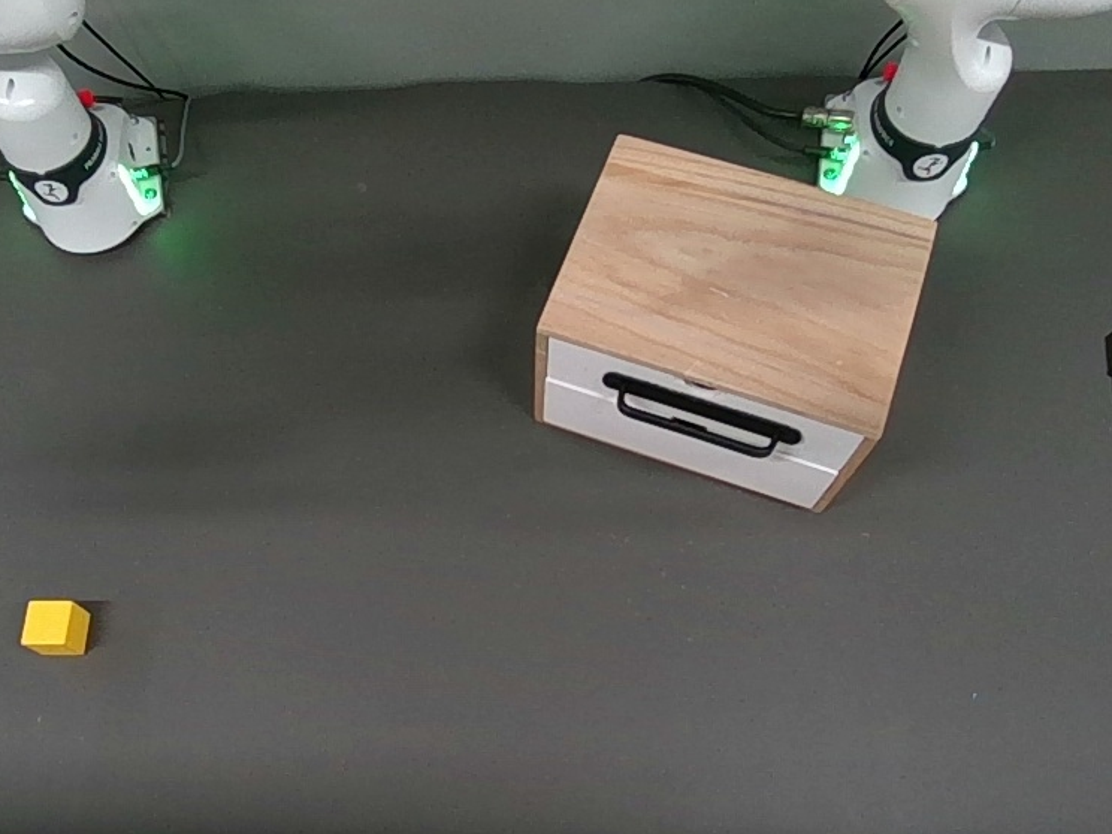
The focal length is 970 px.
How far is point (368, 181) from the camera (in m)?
1.273
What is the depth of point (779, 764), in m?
1.005
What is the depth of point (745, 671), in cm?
104.1
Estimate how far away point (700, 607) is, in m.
1.069
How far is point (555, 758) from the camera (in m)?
1.021
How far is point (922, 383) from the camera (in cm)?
115.0
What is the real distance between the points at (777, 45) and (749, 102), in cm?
9.7
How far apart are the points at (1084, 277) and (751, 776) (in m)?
0.754
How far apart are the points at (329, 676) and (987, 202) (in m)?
1.006
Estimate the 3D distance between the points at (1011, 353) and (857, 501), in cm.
27.6
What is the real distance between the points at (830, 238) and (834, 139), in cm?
33.9
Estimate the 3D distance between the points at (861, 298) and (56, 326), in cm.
94.7
